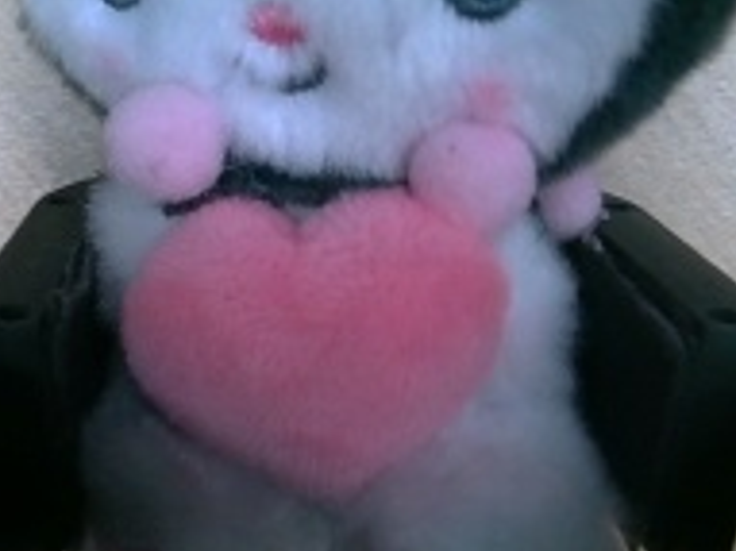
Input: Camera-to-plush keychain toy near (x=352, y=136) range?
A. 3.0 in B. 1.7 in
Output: A
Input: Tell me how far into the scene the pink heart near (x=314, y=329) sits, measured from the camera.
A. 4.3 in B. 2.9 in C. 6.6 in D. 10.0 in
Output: B
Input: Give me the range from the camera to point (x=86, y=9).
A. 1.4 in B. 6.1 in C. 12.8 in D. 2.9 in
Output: D
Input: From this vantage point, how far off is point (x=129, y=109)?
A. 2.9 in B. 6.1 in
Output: A
